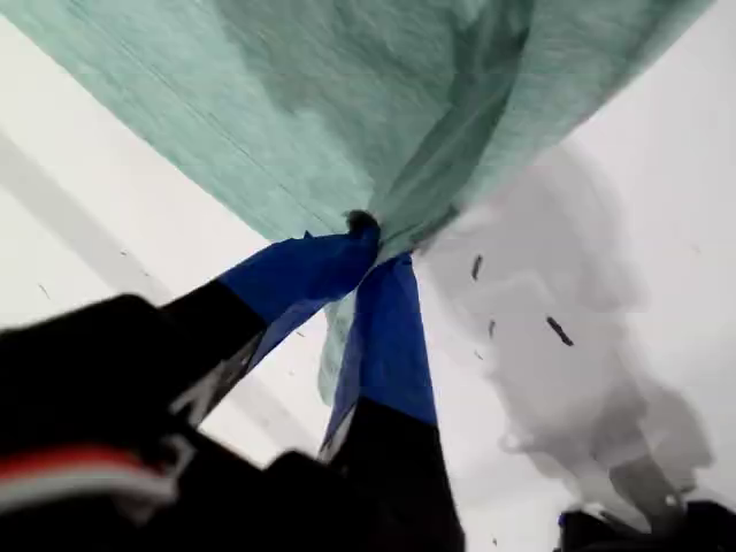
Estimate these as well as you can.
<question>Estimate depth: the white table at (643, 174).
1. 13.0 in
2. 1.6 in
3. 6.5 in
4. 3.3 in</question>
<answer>3</answer>
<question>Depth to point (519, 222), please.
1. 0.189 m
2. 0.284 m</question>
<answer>1</answer>
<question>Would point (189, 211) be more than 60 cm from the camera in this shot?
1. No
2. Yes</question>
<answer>1</answer>
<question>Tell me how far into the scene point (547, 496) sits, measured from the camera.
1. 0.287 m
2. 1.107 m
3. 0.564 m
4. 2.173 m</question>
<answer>1</answer>
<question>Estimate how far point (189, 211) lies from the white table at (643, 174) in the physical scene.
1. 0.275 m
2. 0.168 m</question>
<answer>2</answer>
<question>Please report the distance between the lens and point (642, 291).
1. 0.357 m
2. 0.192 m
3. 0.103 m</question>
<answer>2</answer>
